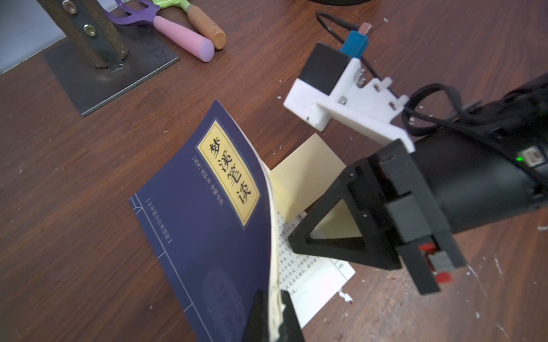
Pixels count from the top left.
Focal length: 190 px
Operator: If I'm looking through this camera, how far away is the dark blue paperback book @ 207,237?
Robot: 17.3 cm.
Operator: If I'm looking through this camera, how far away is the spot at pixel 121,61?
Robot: 26.1 cm.
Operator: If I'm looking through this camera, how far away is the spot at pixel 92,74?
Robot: 25.7 cm.
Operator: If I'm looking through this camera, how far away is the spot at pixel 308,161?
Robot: 20.7 cm.
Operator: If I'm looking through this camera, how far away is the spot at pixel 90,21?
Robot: 21.8 cm.
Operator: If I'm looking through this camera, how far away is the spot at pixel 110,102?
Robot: 24.4 cm.
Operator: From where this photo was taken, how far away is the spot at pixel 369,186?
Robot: 12.0 cm.
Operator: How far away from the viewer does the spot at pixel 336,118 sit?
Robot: 13.5 cm.
